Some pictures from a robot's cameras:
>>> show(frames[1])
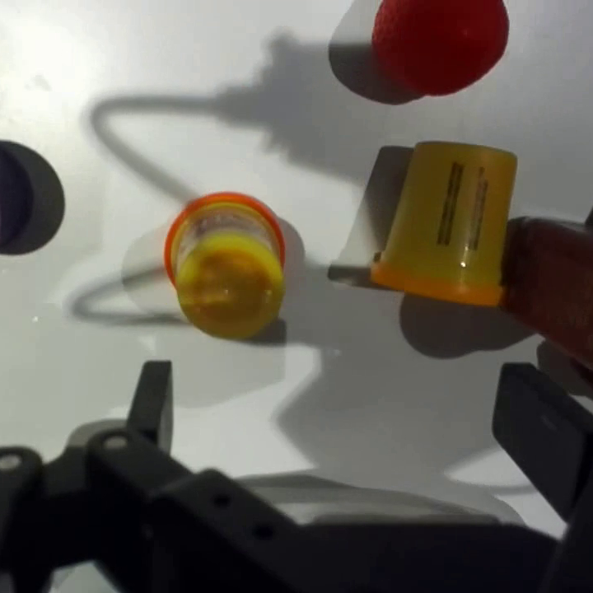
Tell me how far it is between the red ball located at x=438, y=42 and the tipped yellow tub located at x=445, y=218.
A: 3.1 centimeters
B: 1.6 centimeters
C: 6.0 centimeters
C
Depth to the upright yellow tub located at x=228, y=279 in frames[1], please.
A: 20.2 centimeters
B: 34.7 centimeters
A
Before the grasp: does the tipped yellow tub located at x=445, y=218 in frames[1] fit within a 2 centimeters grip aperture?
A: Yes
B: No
B
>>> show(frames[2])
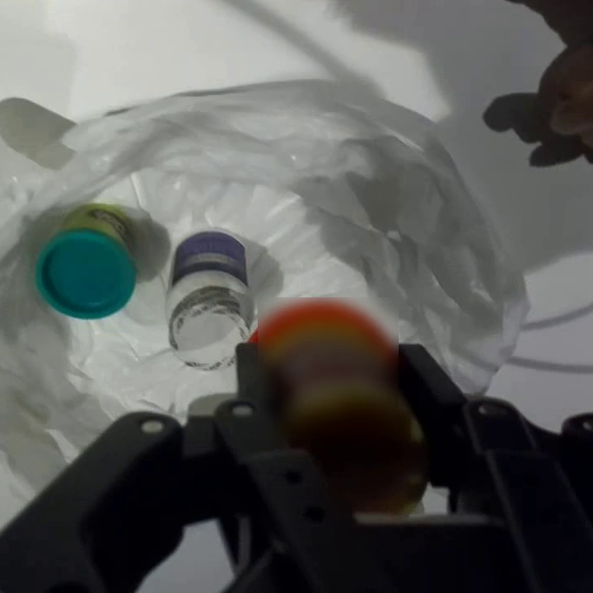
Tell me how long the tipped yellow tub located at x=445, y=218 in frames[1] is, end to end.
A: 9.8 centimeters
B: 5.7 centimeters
B
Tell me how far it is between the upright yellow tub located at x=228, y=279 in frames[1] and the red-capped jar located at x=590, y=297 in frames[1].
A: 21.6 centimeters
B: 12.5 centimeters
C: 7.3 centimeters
B
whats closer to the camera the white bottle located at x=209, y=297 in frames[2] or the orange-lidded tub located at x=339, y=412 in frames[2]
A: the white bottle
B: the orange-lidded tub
B
